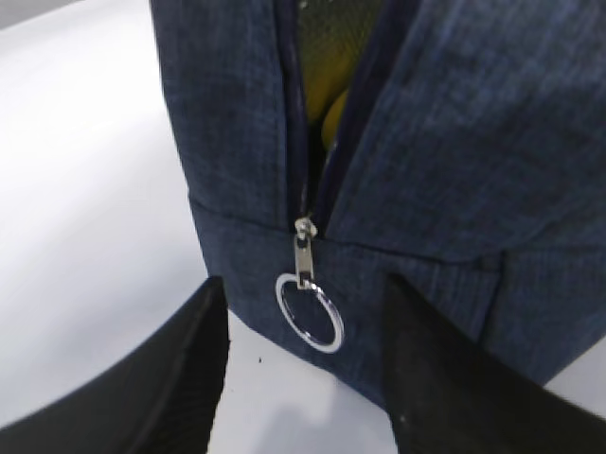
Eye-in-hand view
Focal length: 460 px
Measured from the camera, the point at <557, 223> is 10.7 cm away.
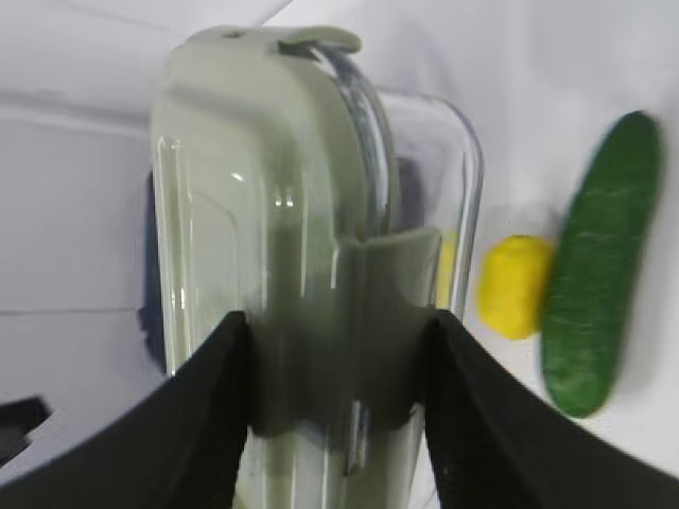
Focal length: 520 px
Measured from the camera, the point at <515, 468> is 6.3 cm away.
